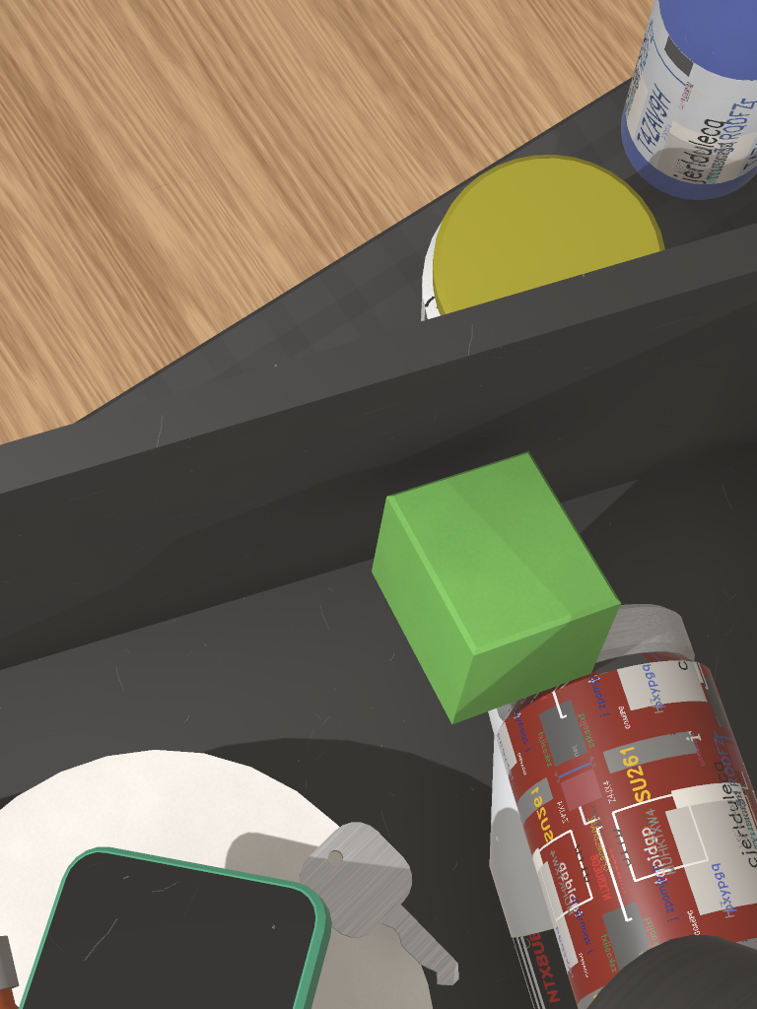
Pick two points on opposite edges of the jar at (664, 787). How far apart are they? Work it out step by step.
Actual size ~ 6.4 cm
Opposite edges: (525, 830), (744, 764)
Size in the image = sqrt((744 - 525)**2 + (830 - 764)**2) = 229 px
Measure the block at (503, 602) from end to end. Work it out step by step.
Actual size ~ 6.5 cm
Opposite edges: (439, 480), (549, 688)
Size in the image = sqrt((549 - 439)**2 + (688 - 480)**2) = 235 px
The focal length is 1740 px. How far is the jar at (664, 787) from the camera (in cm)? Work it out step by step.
Depth = focal length * actual size / size in the image = 1740 * 6.4 / 229 = 48.6 cm
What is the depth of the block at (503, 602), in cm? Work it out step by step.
Depth = focal length * actual size / size in the image = 1740 * 6.5 / 235 = 48.1 cm
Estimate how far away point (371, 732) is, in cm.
59.4
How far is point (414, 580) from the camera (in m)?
0.463
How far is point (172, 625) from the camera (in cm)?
60.2
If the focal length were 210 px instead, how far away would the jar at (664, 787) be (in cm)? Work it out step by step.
Depth = focal length * actual size / size in the image = 210 * 6.4 / 229 = 5.9 cm
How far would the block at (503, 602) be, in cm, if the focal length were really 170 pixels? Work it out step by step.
Depth = focal length * actual size / size in the image = 170 * 6.5 / 235 = 4.7 cm
